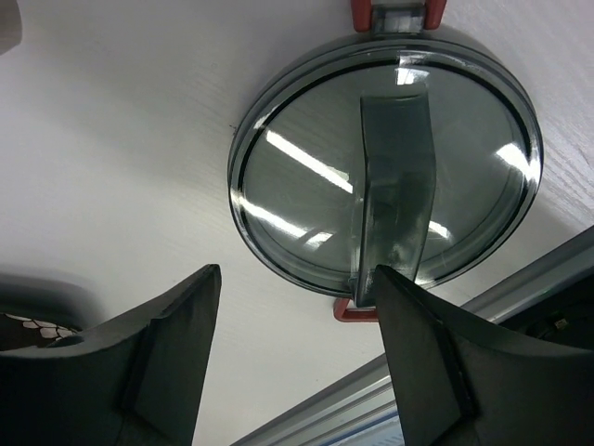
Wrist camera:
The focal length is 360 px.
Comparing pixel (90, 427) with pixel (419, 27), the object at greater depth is pixel (419, 27).
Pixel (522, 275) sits 22 cm from the camera.
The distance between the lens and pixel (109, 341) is 8 cm.
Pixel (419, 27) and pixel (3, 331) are 32 cm apart.
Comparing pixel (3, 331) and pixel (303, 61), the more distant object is pixel (3, 331).
